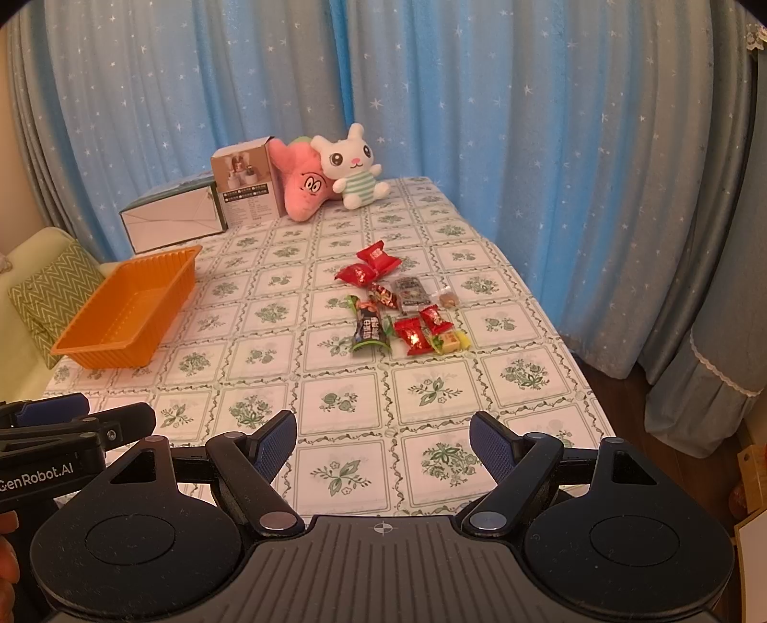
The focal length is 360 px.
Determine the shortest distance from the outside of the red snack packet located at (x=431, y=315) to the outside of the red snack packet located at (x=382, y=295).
4.6 cm
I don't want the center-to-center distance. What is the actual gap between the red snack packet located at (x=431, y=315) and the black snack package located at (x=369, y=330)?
4.8 cm
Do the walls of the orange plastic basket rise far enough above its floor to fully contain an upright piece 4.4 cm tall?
yep
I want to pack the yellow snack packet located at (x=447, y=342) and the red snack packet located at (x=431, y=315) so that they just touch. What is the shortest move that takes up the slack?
1.2 cm
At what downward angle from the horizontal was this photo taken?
38°
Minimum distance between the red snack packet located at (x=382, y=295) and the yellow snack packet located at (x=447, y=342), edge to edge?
8.1 cm
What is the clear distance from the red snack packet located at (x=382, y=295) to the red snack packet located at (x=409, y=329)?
5.3 cm
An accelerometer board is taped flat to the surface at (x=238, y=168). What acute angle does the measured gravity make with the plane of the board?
3°
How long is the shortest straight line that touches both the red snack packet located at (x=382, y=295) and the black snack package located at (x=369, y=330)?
1.0 cm
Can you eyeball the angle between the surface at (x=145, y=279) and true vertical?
13°
